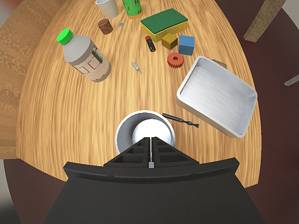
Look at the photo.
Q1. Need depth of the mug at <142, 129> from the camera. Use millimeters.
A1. 247mm

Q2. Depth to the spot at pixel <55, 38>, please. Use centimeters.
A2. 38.0cm

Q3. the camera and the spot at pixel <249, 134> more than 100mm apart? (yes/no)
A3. yes

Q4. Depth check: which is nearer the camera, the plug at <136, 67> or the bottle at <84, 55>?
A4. the bottle

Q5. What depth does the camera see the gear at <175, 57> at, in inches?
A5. 10.2in

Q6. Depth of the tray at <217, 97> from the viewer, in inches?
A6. 9.3in

